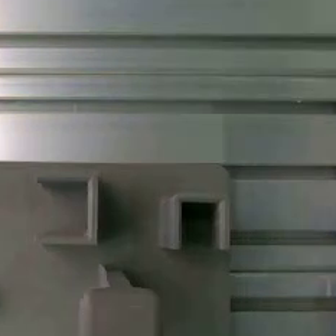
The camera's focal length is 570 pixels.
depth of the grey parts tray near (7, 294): 32cm
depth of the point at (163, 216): 33cm
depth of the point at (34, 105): 34cm
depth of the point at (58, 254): 33cm
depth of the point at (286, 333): 35cm
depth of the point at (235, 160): 35cm
